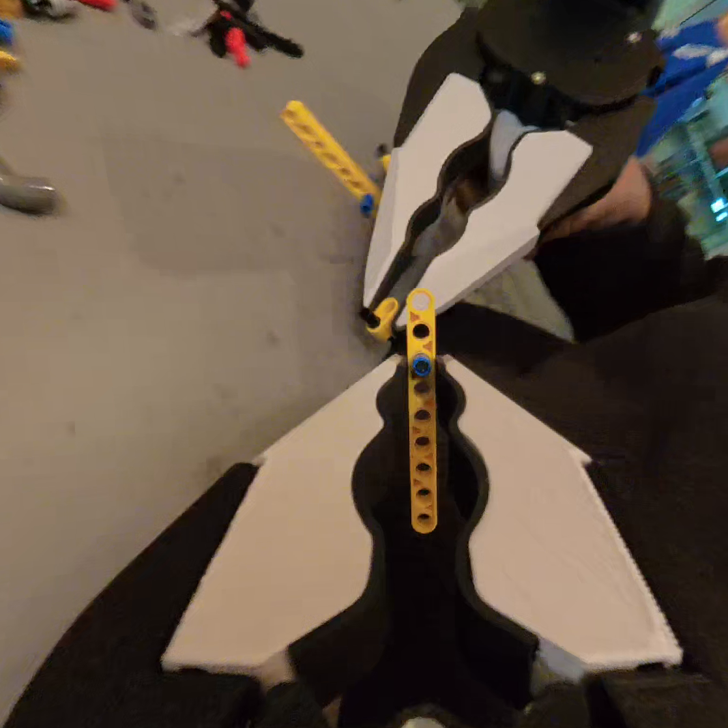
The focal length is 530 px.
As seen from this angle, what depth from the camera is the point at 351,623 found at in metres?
0.066

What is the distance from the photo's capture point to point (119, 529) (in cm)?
13.2

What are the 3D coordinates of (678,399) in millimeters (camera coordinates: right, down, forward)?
(133, 16, 205)

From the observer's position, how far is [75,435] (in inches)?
5.27

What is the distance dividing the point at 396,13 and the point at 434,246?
0.214m

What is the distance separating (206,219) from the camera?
0.192 m

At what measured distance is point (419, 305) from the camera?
0.474 ft

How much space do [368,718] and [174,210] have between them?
168 mm

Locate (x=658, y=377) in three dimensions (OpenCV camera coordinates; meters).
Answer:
(0.133, 0.007, 0.221)

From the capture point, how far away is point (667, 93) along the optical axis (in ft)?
5.873

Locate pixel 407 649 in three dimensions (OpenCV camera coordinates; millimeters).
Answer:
(14, 89, 153)

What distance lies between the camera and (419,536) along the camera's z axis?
0.571ft

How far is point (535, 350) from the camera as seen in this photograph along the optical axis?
0.283 meters

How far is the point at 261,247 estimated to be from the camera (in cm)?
20.6
